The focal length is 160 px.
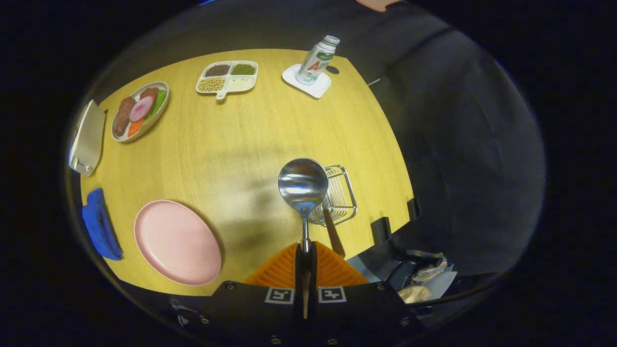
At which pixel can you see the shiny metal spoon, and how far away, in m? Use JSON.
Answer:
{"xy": [303, 185], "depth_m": 0.135}

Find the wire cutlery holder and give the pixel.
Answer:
(340,200)

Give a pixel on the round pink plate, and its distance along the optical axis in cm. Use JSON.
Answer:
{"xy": [177, 242], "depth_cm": 21.1}

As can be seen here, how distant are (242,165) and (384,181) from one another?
0.38 metres

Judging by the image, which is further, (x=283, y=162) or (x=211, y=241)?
(x=283, y=162)

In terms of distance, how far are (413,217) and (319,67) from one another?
0.59 metres

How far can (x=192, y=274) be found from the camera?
0.20 meters

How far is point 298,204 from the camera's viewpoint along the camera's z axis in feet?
0.44

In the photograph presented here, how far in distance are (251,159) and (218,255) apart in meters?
0.23

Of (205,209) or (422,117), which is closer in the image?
(205,209)

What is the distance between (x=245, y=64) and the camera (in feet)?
1.11

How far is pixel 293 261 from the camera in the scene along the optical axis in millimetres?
102

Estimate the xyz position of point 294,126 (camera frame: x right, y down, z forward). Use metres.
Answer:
(-0.033, -0.129, 0.372)

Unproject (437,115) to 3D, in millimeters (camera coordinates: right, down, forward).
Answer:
(555, -300, 497)

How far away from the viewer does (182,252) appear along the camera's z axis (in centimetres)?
20.9

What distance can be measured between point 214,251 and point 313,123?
395 millimetres

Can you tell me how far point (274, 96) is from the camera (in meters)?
0.37

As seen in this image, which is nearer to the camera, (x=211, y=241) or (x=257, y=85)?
(x=211, y=241)

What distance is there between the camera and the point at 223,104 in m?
0.32

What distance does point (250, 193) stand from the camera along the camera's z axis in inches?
11.95
